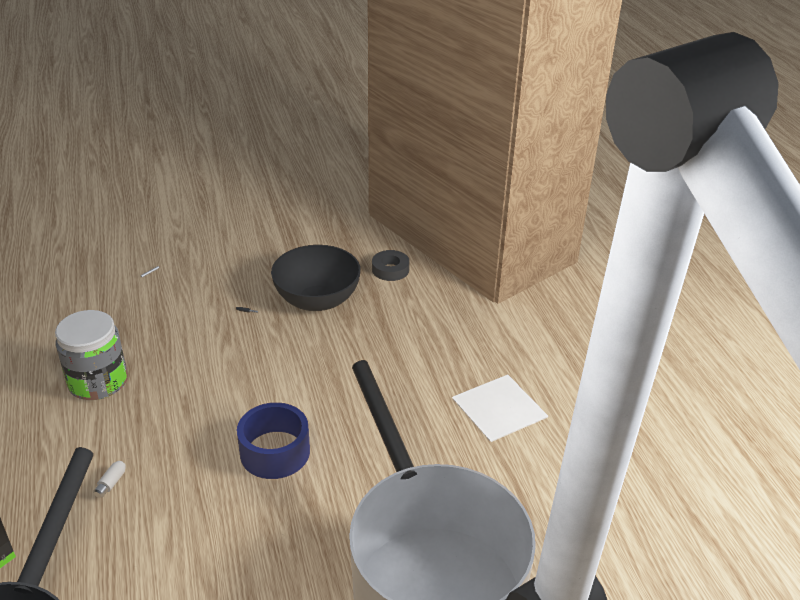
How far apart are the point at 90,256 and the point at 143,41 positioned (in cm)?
95.3

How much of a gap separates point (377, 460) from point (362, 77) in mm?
1211

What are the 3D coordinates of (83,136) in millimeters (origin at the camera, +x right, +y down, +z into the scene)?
(-665, -344, 1911)

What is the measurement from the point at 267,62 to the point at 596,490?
5.696 feet

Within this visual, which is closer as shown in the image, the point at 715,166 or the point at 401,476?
the point at 715,166

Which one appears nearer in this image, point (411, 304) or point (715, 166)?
point (715, 166)

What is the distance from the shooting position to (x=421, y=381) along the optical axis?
1.336m

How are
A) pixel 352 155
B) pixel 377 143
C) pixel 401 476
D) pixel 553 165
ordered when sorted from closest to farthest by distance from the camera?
1. pixel 401 476
2. pixel 553 165
3. pixel 377 143
4. pixel 352 155

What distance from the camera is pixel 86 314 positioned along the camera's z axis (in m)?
1.279

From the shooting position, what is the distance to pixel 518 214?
4.584ft

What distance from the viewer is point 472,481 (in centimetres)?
105.9

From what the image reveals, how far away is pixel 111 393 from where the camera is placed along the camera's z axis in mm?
1292

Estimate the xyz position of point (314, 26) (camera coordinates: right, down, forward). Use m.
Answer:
(-0.227, -0.726, 2.414)

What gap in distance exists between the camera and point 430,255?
62.20 inches

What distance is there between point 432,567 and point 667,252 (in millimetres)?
623

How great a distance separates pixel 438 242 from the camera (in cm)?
154.6

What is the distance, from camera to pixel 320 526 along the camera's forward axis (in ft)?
3.695
